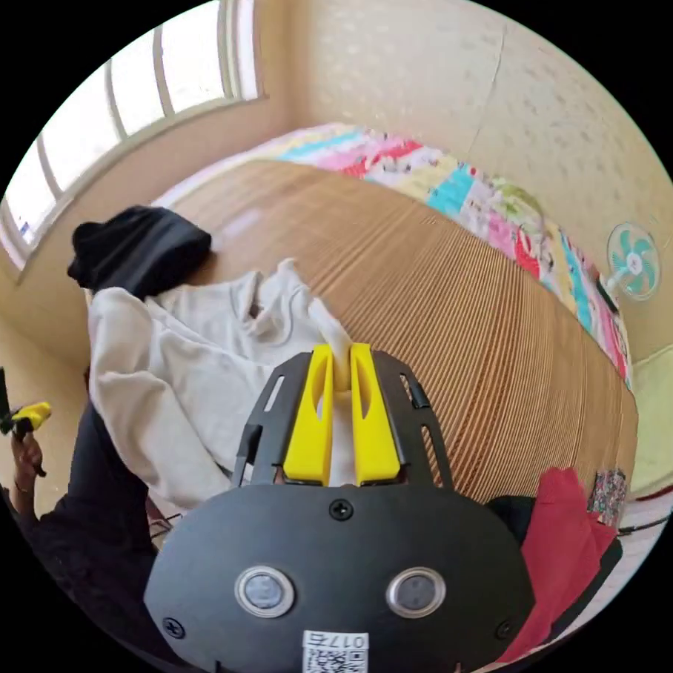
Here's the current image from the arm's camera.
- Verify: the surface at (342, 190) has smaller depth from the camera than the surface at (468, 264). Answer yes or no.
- No
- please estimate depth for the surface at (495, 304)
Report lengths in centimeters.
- 36 centimeters
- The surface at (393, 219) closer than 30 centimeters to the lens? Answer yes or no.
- No
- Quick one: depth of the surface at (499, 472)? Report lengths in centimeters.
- 22 centimeters
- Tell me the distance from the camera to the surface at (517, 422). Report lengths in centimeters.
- 25 centimeters
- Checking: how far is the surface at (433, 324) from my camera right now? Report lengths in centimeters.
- 33 centimeters
